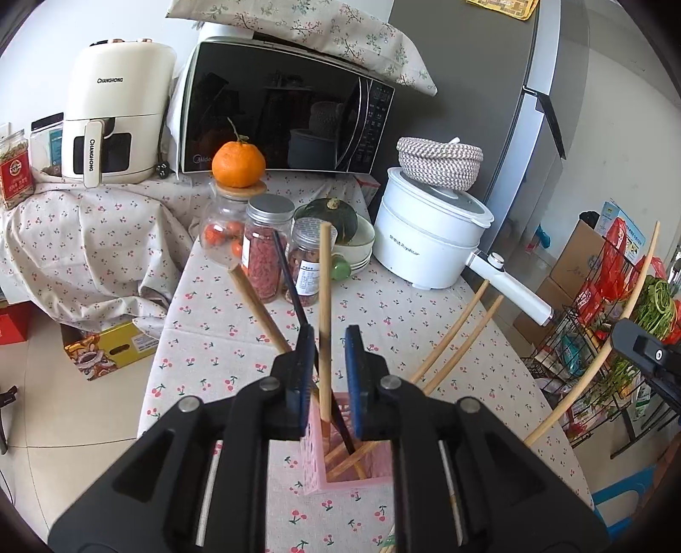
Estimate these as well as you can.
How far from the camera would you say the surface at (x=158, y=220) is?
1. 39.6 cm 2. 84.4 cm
1. 39.6 cm
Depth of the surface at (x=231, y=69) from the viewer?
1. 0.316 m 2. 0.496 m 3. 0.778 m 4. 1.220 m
1. 0.316 m
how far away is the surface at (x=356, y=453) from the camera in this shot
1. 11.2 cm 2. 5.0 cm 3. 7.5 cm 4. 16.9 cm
4. 16.9 cm
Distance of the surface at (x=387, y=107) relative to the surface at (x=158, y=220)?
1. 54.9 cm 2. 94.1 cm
1. 54.9 cm
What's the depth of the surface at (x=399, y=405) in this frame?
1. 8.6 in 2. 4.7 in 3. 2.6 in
3. 2.6 in
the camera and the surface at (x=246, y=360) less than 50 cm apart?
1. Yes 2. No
1. Yes
